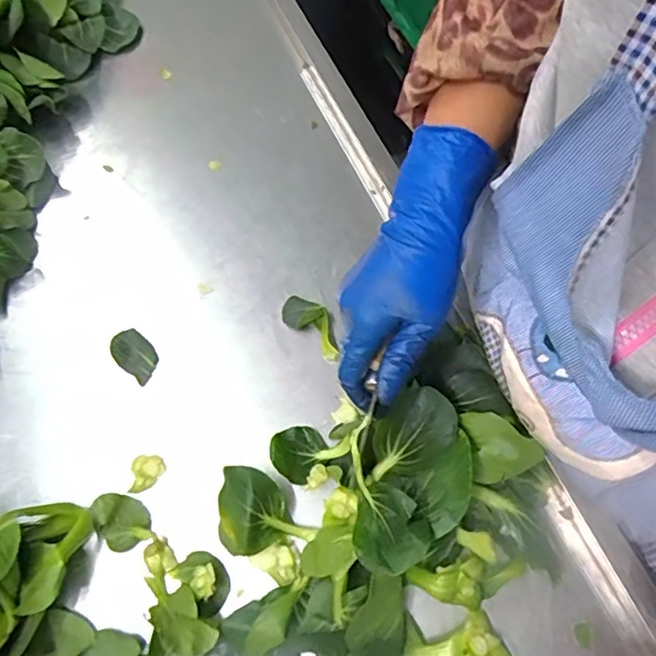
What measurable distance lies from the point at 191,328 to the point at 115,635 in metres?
0.226

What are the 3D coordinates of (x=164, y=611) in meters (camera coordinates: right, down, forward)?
(-0.110, 0.191, 0.386)

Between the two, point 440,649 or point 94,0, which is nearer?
point 440,649

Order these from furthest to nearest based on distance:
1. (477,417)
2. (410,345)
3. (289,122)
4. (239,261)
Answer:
(289,122)
(239,261)
(477,417)
(410,345)

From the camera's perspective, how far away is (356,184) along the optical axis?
20.38 inches

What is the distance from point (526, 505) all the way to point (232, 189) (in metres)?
0.354

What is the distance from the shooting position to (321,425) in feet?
1.430

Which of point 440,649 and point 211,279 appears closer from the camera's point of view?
point 440,649

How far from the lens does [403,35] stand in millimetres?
1188

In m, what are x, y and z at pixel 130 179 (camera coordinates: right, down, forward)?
(-0.180, -0.135, 0.524)

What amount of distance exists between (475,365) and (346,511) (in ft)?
0.456

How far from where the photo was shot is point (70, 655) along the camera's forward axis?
38.5 cm

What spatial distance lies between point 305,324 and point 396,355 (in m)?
0.131

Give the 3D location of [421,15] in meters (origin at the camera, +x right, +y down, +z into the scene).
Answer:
(0.181, -0.606, 1.113)

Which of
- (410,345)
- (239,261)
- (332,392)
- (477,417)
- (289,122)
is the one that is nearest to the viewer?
(410,345)

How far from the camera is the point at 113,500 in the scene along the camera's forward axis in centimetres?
41.3

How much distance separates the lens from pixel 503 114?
35.9cm

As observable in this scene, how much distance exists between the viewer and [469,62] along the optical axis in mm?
337

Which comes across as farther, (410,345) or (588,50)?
(410,345)

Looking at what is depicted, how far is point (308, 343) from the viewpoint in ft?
1.510

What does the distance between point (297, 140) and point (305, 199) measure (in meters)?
0.065

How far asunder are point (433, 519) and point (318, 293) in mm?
199

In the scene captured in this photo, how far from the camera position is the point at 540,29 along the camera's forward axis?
342mm
